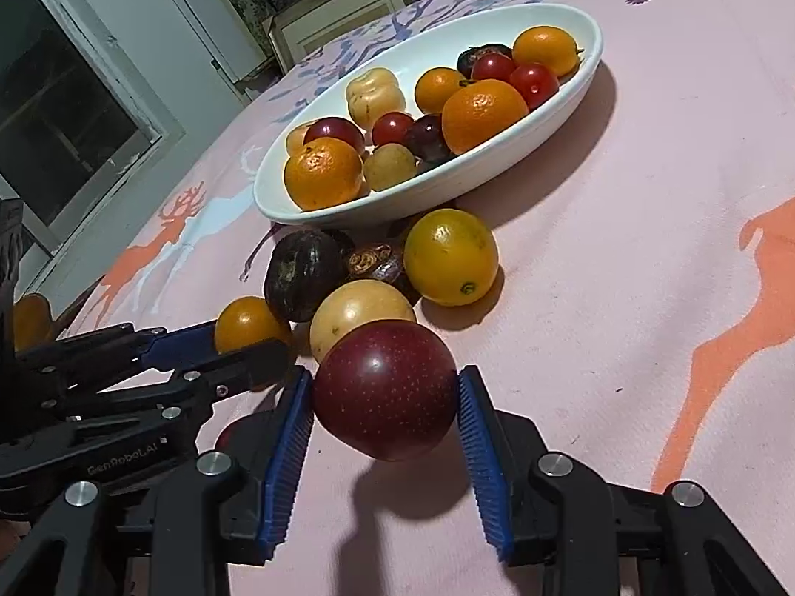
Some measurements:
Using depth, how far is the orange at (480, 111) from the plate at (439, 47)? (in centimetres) Best guess: 20.4 cm.
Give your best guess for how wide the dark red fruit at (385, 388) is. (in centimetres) Maybe 3.6 cm.
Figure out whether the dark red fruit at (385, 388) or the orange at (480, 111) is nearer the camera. The dark red fruit, by the look of it.
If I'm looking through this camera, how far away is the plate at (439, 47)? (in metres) Close to 0.368 m.
